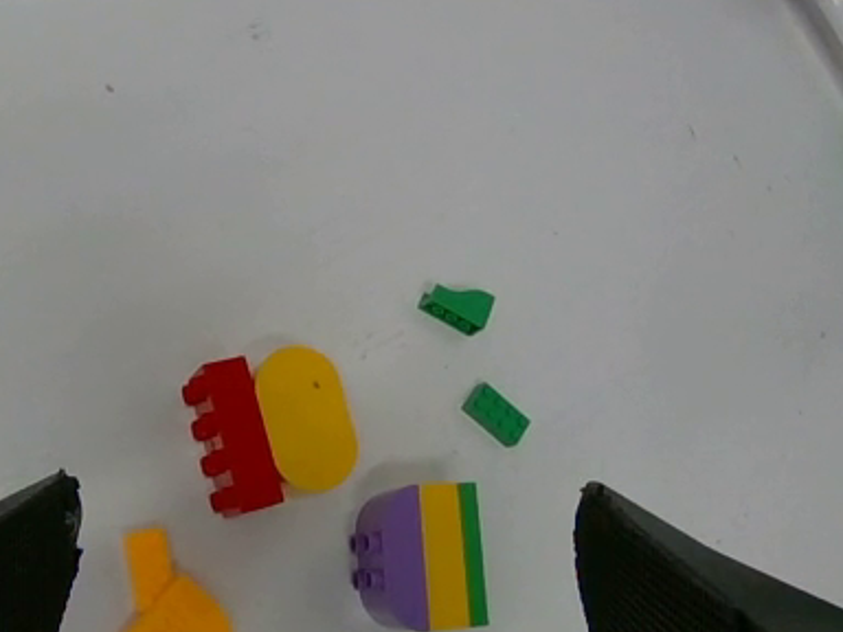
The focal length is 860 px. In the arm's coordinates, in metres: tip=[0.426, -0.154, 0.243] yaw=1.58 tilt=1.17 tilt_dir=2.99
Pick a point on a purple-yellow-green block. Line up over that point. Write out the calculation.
Purple-yellow-green block: pixel (416, 543)
Going straight down, the gripper lands at: (150, 568)
Offset right in the picture ≈ 0.109 m
Offset up in the picture ≈ 0.013 m
Picture right, in the arm's axes = (cos(yaw), sin(yaw)) = (cos(1.58), sin(1.58)) = (-0.009, 1.000)
Picture up, in the arm's axes = (-sin(yaw), cos(yaw)) = (-1.000, -0.009)
Move = offset right × picture right + offset up × picture up = 0.109 × (-0.009, 1.000) + 0.013 × (-1.000, -0.009) = (-0.014, 0.109) m
New position = tip + move = (0.426, -0.154) + (-0.014, 0.109) = (0.412, -0.045) m
Length of the move = √((-0.014)² + 0.109²) = 0.110 m
Already lined up (within 0.02 m)? 0.110 ≥ 0.02, so no
